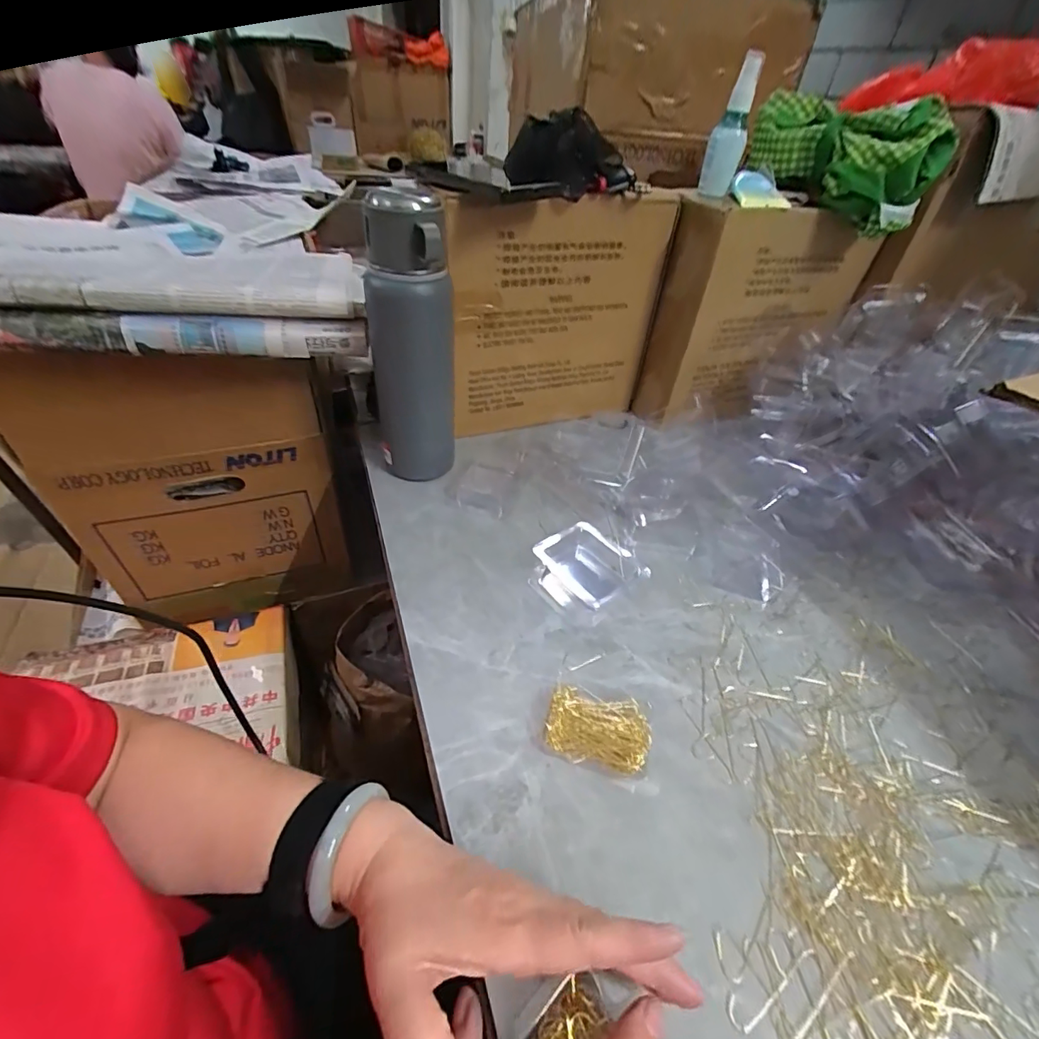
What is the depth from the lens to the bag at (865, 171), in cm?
53.6
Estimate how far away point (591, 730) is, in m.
0.333
